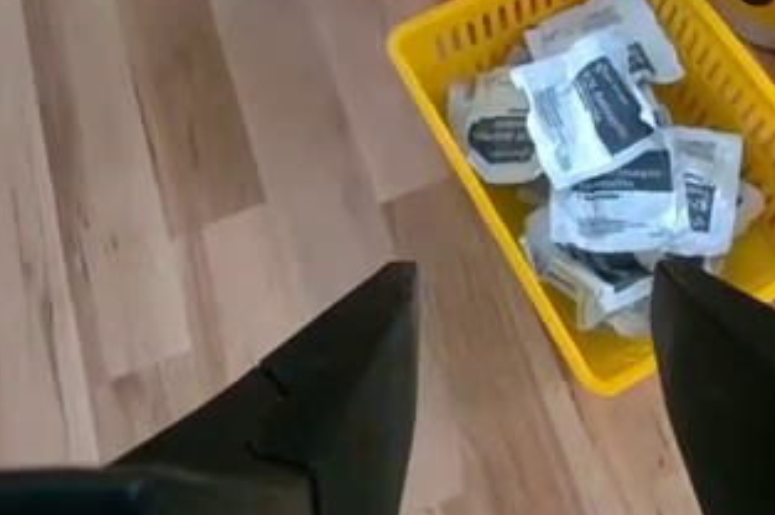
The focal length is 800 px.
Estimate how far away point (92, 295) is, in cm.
32.9
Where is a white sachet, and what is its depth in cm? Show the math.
Location: (590, 115)
Edges: (563, 52), (609, 170)
Size in pixels = √((609 - 563)² + (170 - 52)²) = 127 px
Physical size ≈ 4.6 cm
Depth = focal length × physical size / size in pixels = 800 × 4.6 / 127 = 29.0 cm
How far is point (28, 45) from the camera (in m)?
0.380
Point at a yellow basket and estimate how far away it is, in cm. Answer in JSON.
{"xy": [451, 43], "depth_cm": 32.0}
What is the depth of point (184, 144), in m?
0.355
